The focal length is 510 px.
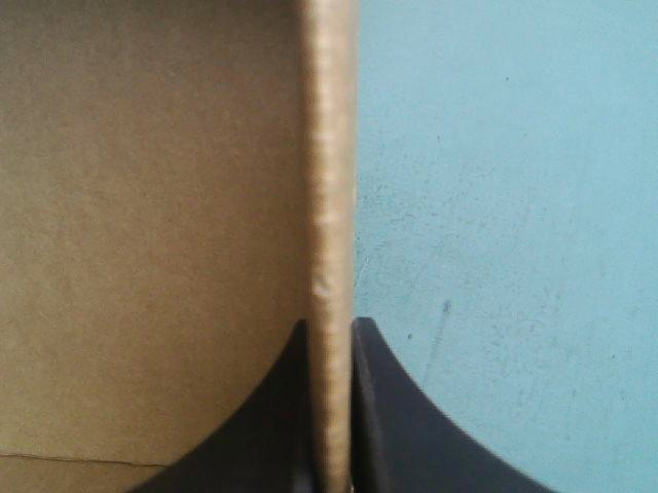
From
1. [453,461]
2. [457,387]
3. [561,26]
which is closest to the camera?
[453,461]

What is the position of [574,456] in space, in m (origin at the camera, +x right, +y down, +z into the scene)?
(0.180, 0.172, 0.376)

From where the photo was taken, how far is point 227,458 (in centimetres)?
6.7

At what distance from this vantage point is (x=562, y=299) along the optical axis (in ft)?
1.333

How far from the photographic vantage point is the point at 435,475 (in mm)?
63

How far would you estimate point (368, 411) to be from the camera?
0.082 metres

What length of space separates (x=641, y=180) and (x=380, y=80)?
0.237 metres

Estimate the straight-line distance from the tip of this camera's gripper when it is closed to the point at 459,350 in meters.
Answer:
0.296

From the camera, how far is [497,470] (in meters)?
0.064

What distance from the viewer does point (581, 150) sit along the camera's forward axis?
439 mm

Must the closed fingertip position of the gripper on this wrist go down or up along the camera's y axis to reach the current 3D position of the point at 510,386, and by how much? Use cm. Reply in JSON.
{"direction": "down", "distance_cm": 9.2}

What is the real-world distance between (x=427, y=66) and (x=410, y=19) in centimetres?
4.9

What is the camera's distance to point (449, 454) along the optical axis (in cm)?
6.8

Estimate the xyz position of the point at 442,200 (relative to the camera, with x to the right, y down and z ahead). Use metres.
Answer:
(0.095, -0.018, 0.423)

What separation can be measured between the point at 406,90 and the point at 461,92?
0.158ft

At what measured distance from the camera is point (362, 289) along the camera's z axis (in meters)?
0.402

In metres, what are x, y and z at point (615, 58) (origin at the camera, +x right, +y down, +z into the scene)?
(0.259, -0.149, 0.463)

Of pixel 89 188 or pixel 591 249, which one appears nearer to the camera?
pixel 89 188

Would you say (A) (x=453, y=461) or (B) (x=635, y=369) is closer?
(A) (x=453, y=461)

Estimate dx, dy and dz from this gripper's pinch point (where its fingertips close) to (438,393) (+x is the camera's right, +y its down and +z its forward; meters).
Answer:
(0.081, 0.097, 0.261)

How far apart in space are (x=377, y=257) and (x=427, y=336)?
72 mm

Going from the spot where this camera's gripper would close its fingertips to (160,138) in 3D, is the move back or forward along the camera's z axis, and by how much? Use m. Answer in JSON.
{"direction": "forward", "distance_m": 0.038}

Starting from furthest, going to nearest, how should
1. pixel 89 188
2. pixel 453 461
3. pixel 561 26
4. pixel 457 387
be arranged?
pixel 561 26, pixel 457 387, pixel 89 188, pixel 453 461

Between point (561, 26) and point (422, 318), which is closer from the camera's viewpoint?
point (422, 318)

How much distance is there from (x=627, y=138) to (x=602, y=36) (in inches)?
3.95

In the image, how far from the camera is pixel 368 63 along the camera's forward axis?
1.480 ft

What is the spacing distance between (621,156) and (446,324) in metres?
0.213
